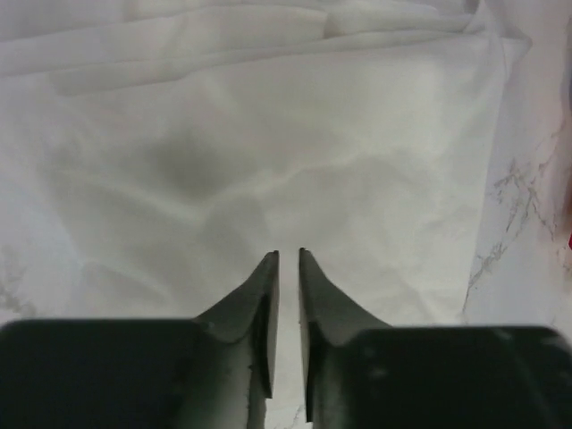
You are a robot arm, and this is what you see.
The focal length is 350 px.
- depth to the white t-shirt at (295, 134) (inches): 7.8
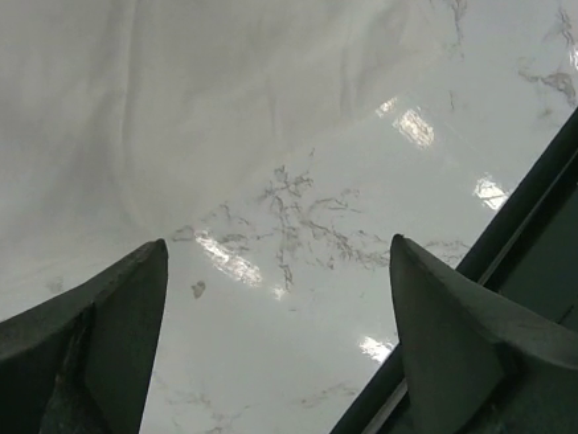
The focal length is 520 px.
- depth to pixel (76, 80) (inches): 10.1
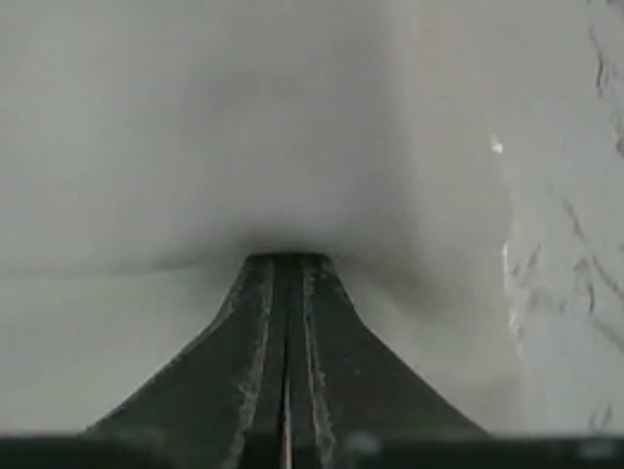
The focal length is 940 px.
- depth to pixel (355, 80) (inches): 5.8
